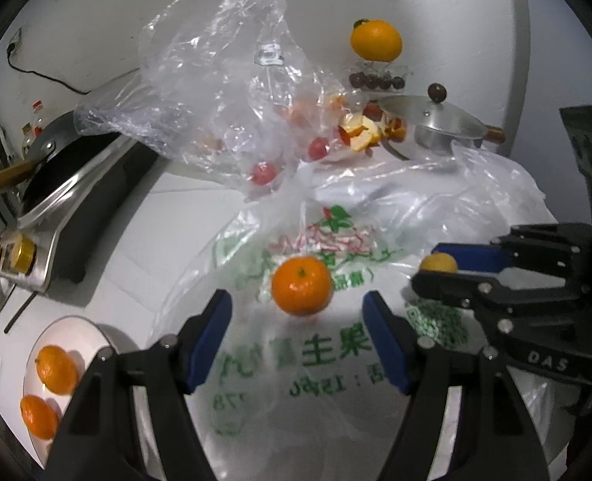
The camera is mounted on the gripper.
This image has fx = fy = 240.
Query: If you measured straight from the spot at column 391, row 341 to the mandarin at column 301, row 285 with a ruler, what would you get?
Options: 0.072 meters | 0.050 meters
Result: 0.072 meters
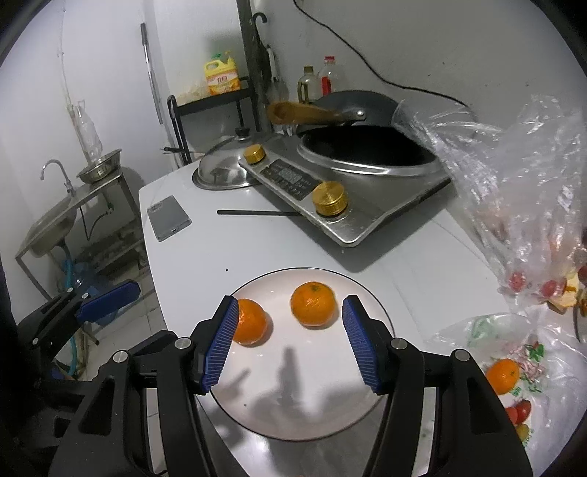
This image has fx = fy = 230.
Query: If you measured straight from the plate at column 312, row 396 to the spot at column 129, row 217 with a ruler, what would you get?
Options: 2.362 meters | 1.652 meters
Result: 1.652 meters
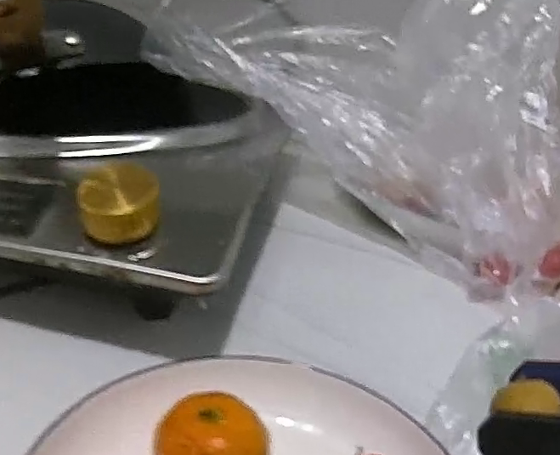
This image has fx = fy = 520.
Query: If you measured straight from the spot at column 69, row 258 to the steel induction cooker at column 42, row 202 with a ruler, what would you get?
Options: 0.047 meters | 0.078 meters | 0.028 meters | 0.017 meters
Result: 0.047 meters
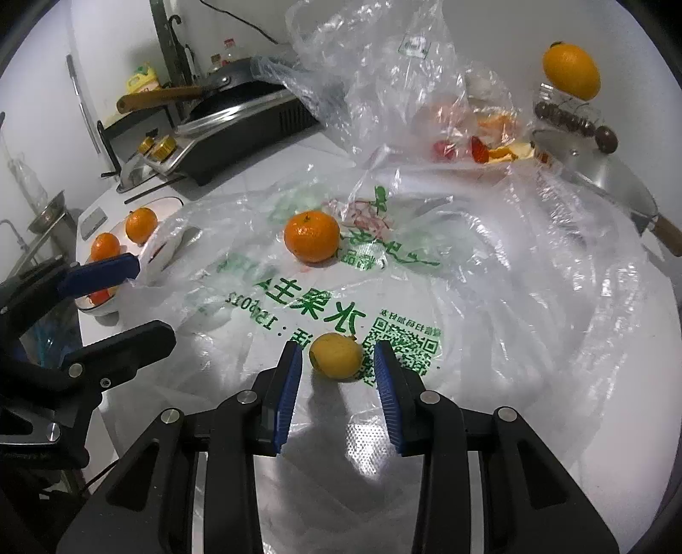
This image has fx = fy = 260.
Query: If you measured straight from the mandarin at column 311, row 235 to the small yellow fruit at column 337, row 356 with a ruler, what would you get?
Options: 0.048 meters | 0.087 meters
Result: 0.087 meters
